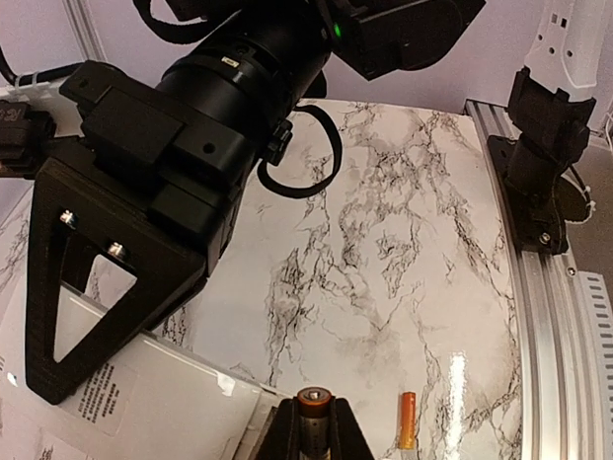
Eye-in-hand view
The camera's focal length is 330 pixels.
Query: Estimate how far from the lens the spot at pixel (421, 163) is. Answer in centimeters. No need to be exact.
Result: The spot at pixel (421, 163) sits about 39 centimeters away.
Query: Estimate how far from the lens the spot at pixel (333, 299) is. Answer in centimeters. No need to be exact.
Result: The spot at pixel (333, 299) sits about 28 centimeters away.
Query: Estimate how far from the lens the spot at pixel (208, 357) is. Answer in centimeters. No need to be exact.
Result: The spot at pixel (208, 357) sits about 25 centimeters away.
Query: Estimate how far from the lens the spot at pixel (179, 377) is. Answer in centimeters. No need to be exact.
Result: The spot at pixel (179, 377) sits about 10 centimeters away.
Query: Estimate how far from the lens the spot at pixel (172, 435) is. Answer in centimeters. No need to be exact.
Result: The spot at pixel (172, 435) sits about 9 centimeters away.
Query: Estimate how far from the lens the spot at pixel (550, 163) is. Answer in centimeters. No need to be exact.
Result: The spot at pixel (550, 163) sits about 28 centimeters away.
